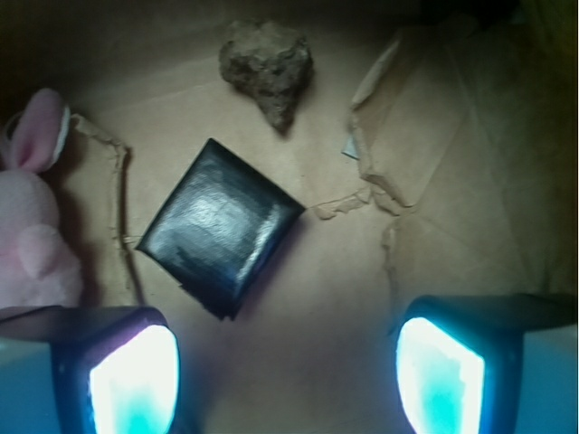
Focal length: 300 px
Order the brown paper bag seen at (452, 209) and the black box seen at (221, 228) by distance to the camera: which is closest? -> black box
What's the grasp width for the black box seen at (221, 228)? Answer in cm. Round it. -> 4
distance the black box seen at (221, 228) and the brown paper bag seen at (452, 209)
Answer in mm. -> 94
